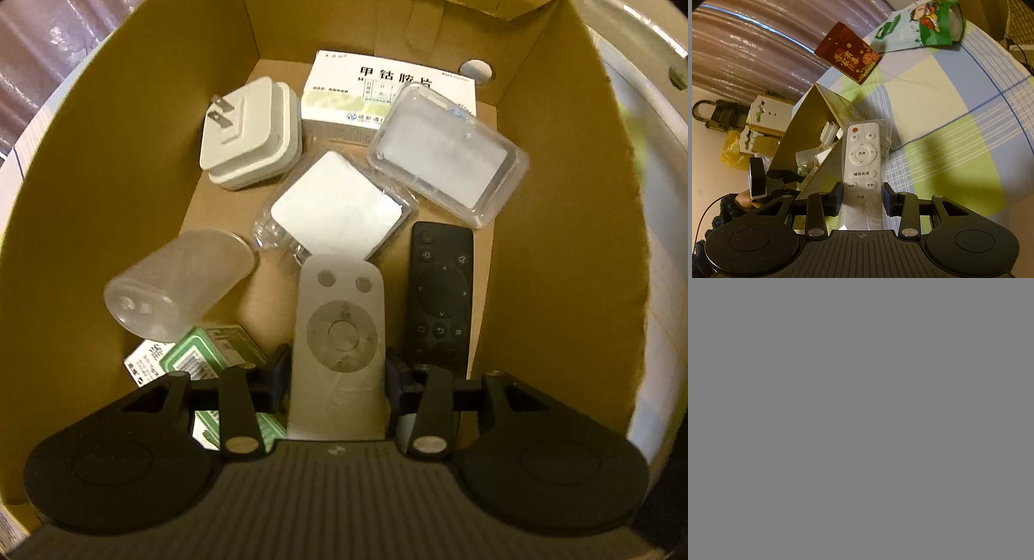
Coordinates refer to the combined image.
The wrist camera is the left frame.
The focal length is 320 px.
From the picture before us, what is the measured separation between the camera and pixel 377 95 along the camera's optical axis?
0.181 metres

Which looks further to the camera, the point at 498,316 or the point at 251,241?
the point at 251,241

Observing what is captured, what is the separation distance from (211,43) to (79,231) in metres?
0.137

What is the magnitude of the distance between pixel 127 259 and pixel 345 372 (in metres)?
0.125

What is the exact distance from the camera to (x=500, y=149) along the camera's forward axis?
0.522ft

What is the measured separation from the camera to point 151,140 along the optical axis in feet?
0.450

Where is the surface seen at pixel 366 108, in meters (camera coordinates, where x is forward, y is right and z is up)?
(0.179, 0.018, 0.102)

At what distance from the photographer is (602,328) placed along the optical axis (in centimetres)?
8.0

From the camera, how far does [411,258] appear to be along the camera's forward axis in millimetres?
181

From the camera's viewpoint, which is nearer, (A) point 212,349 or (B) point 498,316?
(A) point 212,349

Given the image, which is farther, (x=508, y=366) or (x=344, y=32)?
(x=344, y=32)

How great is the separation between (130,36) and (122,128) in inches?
1.79

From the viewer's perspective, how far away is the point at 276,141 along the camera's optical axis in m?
0.162

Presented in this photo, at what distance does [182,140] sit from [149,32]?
0.240 feet

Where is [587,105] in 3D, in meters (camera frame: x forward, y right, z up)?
(0.096, 0.113, 0.077)

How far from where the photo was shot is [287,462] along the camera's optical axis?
0.055 metres

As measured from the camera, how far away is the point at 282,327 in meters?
0.179
